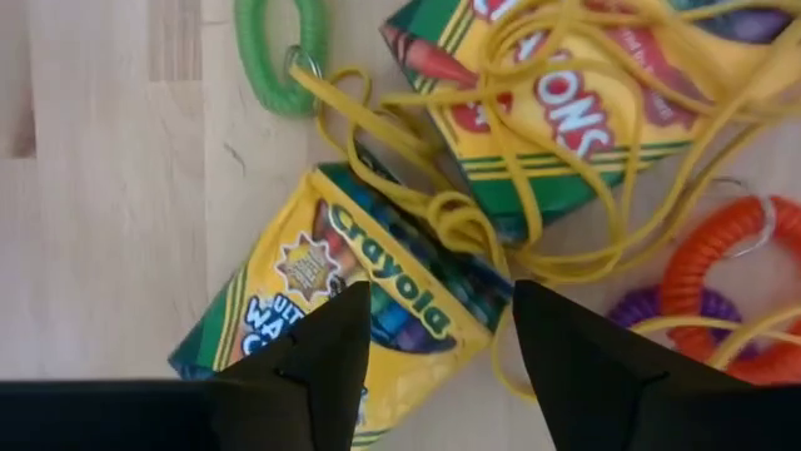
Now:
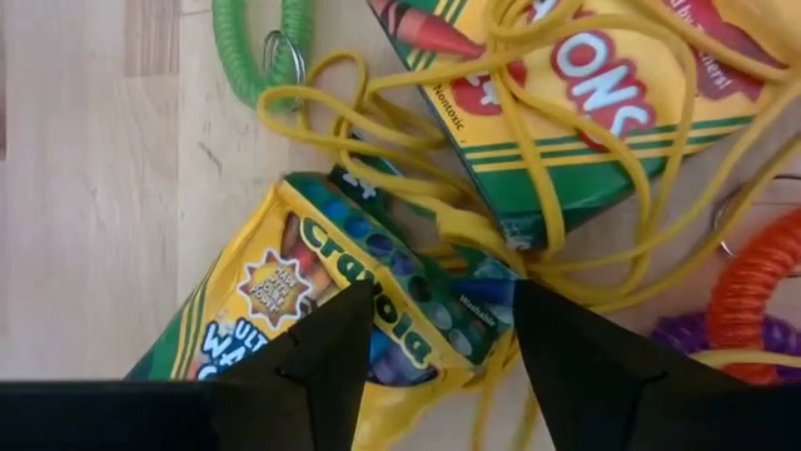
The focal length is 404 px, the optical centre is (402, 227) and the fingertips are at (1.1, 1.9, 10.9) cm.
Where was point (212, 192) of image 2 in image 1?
[237, 188]
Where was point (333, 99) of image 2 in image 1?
[348, 109]
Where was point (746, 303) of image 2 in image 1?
[689, 280]
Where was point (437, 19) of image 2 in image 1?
[440, 50]
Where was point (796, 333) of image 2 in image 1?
[726, 301]
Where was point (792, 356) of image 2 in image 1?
[724, 320]
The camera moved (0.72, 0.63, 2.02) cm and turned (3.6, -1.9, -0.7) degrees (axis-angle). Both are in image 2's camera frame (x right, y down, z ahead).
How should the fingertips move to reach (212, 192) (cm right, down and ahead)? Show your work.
Match in image 1: (237, 188)
Lens distortion: small
Without the rotation = (237, 188) rotated by (-3.6, 1.9, 0.7) degrees = (253, 212)
Disparity in x = 253 - 212 = 41 px
Pixels from centre = 253 - 402 = -149 px
Depth = (focal length * move right - pixels from centre * move ahead) / disparity = (404 * 0.72 - (-149) * 2.02) / 41 = (290.88 - (-300.98)) / 41 = 591.86 / 41 = 14.4 cm
Right of the camera = (x - centre x) * depth / focal length = (212 - 402) * 14.4 / 404 = -6.8 cm
Down from the camera = (y - centre y) * depth / focal length = (192 - 227) * 14.4 / 404 = -1.2 cm
Offset = (right, down, depth) - fingertips = (-6.8, -1.2, 14.4) - (1.1, 1.9, 10.9) = (-7.9, -3.1, 3.5) cm
Between the fingers? no
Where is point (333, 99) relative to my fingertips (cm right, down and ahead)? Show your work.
Match in image 1: (348, 109)
Lens distortion: small
Without the rotation = (348, 109) rotated by (-3.6, 1.9, 0.7) degrees = (364, 136)
Disparity in y = 136 - 99 = 37 px
Pixels from centre = 136 - 227 = -91 px
Depth = (focal length * move down - pixels from centre * move ahead) / disparity = (404 * 0.63 - (-91) * 2.02) / 37 = (254.52 - (-183.82)) / 37 = 438.34 / 37 = 11.8 cm
Right of the camera = (x - centre x) * depth / focal length = (333 - 402) * 11.8 / 404 = -2.0 cm
Down from the camera = (y - centre y) * depth / focal length = (99 - 227) * 11.8 / 404 = -3.7 cm
Offset = (right, down, depth) - fingertips = (-2.0, -3.7, 11.8) - (1.1, 1.9, 10.9) = (-3.1, -5.6, 0.9) cm
Between the fingers? no
